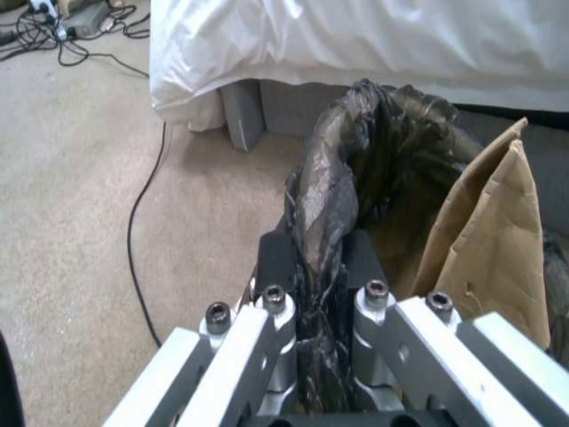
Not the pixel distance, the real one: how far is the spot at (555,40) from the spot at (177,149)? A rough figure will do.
87cm
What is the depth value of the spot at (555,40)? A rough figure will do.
39cm
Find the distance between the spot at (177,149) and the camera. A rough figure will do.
91cm
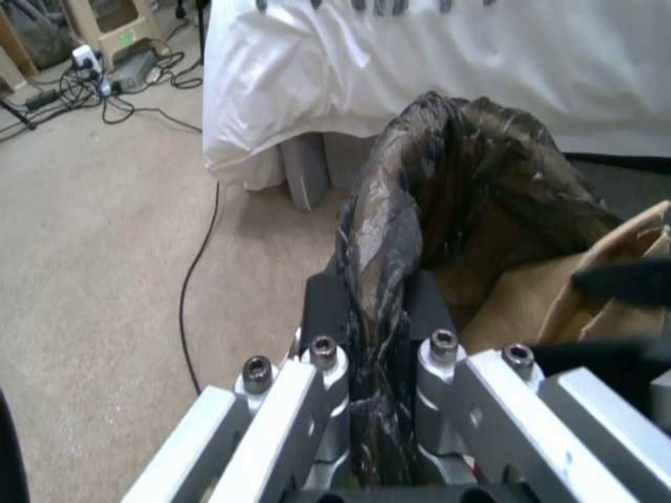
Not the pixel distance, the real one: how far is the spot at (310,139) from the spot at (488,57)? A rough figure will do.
45cm
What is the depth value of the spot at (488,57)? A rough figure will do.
47cm
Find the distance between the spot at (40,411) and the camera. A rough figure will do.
68cm
